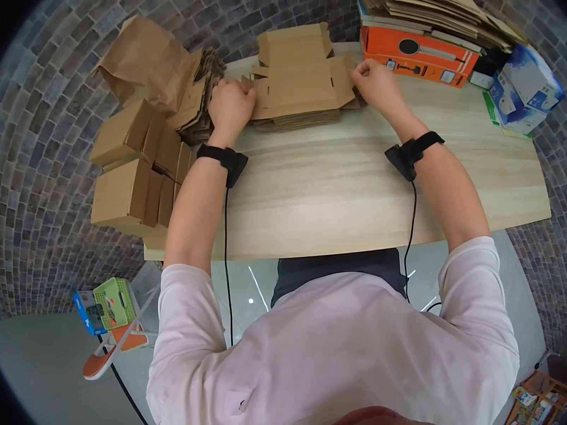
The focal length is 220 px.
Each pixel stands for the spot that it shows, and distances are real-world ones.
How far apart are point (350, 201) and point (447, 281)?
23.7 centimetres

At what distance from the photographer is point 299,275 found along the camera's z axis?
54.7 cm

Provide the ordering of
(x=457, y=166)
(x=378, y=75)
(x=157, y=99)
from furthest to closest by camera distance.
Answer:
(x=157, y=99)
(x=378, y=75)
(x=457, y=166)

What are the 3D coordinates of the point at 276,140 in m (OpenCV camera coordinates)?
(-0.017, -0.160, 0.469)

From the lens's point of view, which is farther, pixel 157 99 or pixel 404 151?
pixel 157 99

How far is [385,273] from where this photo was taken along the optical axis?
455mm

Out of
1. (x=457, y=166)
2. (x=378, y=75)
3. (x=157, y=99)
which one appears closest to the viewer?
(x=457, y=166)

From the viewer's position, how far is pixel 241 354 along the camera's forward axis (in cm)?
21.1

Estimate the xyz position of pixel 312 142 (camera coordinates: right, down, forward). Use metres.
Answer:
(0.061, -0.152, 0.455)

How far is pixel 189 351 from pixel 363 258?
0.43 metres

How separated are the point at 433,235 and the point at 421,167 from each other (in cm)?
14.9

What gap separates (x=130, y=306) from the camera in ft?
2.69

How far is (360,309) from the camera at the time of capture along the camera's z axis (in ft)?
0.99

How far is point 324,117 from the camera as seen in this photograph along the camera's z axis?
1.413ft

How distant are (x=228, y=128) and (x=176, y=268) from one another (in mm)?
242

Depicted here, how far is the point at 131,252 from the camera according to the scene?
115.1cm

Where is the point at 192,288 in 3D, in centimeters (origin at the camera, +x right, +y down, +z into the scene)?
(-12.4, 10.1, 26.4)

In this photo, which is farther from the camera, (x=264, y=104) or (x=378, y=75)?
(x=264, y=104)

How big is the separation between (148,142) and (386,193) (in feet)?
1.53

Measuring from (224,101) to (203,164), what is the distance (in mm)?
130

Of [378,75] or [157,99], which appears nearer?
[378,75]

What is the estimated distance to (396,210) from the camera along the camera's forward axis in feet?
1.28

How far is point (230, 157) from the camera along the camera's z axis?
1.198 ft
